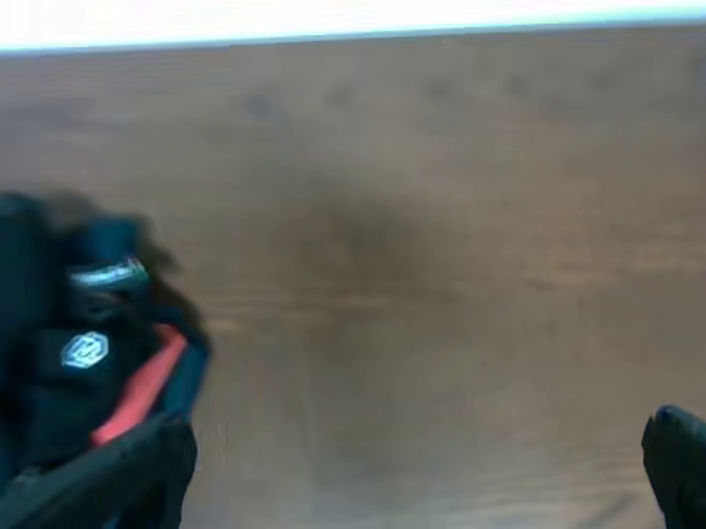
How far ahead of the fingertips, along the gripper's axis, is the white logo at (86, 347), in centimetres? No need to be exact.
15 cm
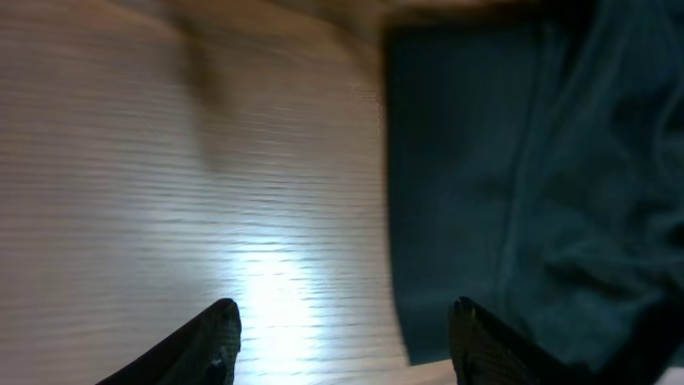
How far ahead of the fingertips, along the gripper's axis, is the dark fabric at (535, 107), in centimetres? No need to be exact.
11 cm
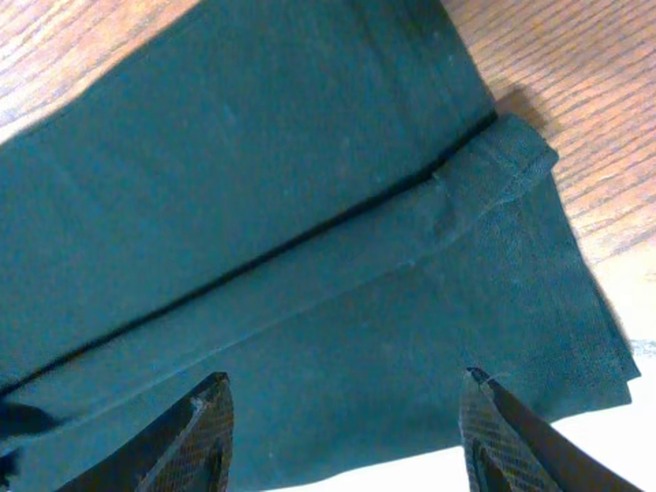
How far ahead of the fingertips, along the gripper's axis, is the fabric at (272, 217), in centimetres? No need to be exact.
16 cm
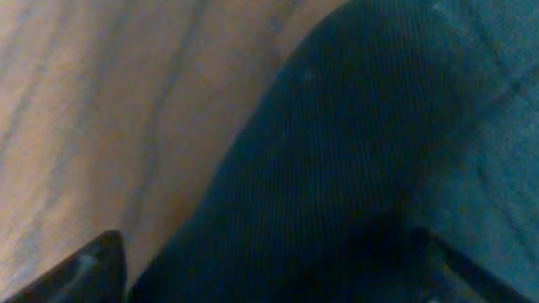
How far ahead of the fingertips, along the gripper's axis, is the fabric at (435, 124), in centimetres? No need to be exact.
2 cm
